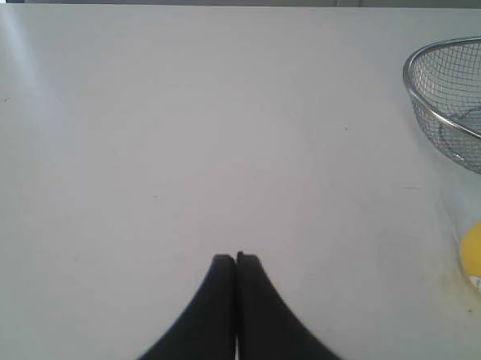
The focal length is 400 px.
Along the tool's pointing axis, how far past the tip is the lemon near (479, 254)? Round it.

0.12 metres

How far sideways must you move the gripper to be aligned with the lemon near (479, 254)? Round it.

right by 0.15 metres

